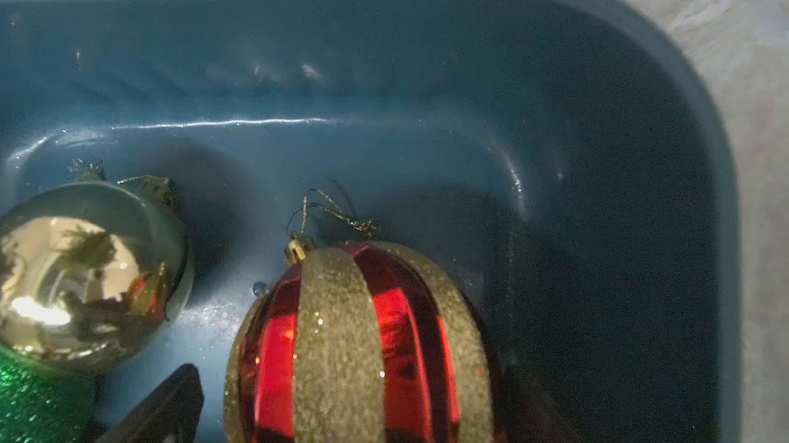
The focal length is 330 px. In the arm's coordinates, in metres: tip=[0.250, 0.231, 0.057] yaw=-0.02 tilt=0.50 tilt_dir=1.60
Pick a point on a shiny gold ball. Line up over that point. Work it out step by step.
Shiny gold ball: pixel (79, 281)
Spot straight below the gripper: (351, 378)
Error right in the picture ≈ -0.081 m
Error up in the picture ≈ 0.025 m
Picture right, in the arm's axes = (cos(yaw), sin(yaw)) = (cos(-0.02), sin(-0.02)) = (1.000, -0.020)
Picture up, in the arm's axes = (-sin(yaw), cos(yaw)) = (0.020, 1.000)
Move = error right · picture right + error up · picture up = -0.081 · (1.000, -0.020) + 0.025 · (0.020, 1.000) = (-0.081, 0.027) m
Target = tip + move = (0.250, 0.231) + (-0.081, 0.027) = (0.169, 0.258) m
Length of the move = √((-0.081)² + 0.027²) = 0.085 m
Lined up already (within 0.02 m)? 0.085 ≥ 0.02, so no
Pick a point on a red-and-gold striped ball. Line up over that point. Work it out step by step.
Red-and-gold striped ball: pixel (359, 370)
Spot straight below the gripper: (351, 378)
Error right in the picture ≈ 0.003 m
Error up in the picture ≈ 0.012 m
Picture right, in the arm's axes = (cos(yaw), sin(yaw)) = (cos(-0.02), sin(-0.02)) = (1.000, -0.020)
Picture up, in the arm's axes = (-sin(yaw), cos(yaw)) = (0.020, 1.000)
Move = error right · picture right + error up · picture up = 0.003 · (1.000, -0.020) + 0.012 · (0.020, 1.000) = (0.003, 0.012) m
Target = tip + move = (0.250, 0.231) + (0.003, 0.012) = (0.253, 0.243) m
Length of the move = √(0.003² + 0.012²) = 0.012 m
Lined up already (within 0.02 m)? 0.012 < 0.02, so yes
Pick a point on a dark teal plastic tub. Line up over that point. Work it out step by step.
Dark teal plastic tub: pixel (507, 119)
Spot straight below the gripper: (351, 378)
Error right in the picture ≈ 0.056 m
Error up in the picture ≈ 0.076 m
Picture right, in the arm's axes = (cos(yaw), sin(yaw)) = (cos(-0.02), sin(-0.02)) = (1.000, -0.020)
Picture up, in the arm's axes = (-sin(yaw), cos(yaw)) = (0.020, 1.000)
Move = error right · picture right + error up · picture up = 0.056 · (1.000, -0.020) + 0.076 · (0.020, 1.000) = (0.058, 0.075) m
Target = tip + move = (0.250, 0.231) + (0.058, 0.075) = (0.308, 0.306) m
Length of the move = √(0.058² + 0.075²) = 0.095 m
Lined up already (within 0.02 m)? 0.095 ≥ 0.02, so no
